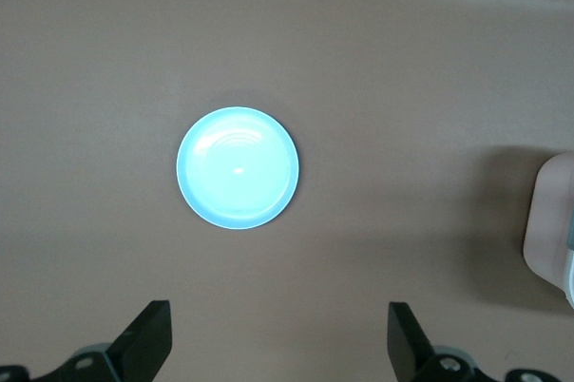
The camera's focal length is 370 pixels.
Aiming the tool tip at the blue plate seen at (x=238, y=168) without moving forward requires 0.09 meters left and 0.05 meters up.
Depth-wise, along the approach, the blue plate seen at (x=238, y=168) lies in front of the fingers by 0.41 meters.
